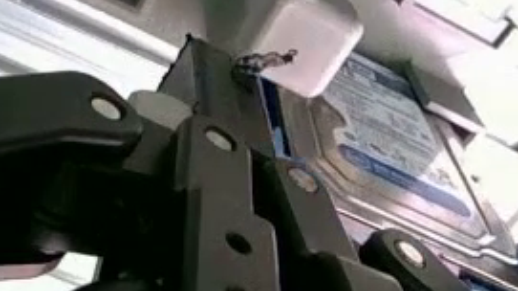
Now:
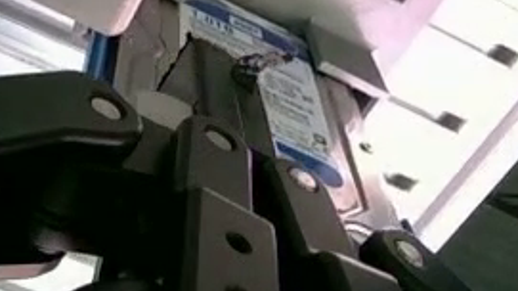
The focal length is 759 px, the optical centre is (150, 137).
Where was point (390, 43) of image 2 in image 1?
[482, 82]
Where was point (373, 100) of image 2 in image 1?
[472, 134]
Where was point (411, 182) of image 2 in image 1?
hidden
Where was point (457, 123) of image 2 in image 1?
out of view
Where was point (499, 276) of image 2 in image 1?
out of view
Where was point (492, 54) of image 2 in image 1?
out of view
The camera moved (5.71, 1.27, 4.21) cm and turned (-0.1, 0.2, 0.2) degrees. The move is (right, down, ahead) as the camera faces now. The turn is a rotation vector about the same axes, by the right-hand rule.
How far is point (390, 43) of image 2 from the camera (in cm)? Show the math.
Match in image 1: (482, 82)
Lens distortion: small
Without the rotation = (482, 82) rotated by (0.1, -0.2, -0.2) degrees = (479, 80)
Shift in x = 479 - 390 = 89 px
Pixels from centre = 479 - 150 = 329 px
Depth = (focal length * move right - pixels from centre * move ahead) / shift = (759 * 5.71 - 329 * 4.21) / 89 = (4333.89 - 1385.09) / 89 = 2948.8 / 89 = 33.1 cm
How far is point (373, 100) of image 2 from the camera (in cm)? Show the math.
Match in image 1: (472, 134)
Lens distortion: small
Without the rotation = (472, 134) rotated by (0.1, -0.2, -0.2) degrees = (469, 132)
Shift in x = 469 - 373 = 96 px
Pixels from centre = 469 - 150 = 319 px
Depth = (focal length * move right - pixels from centre * move ahead) / shift = (759 * 5.71 - 319 * 4.21) / 96 = (4333.89 - 1342.99) / 96 = 2990.9 / 96 = 31.2 cm
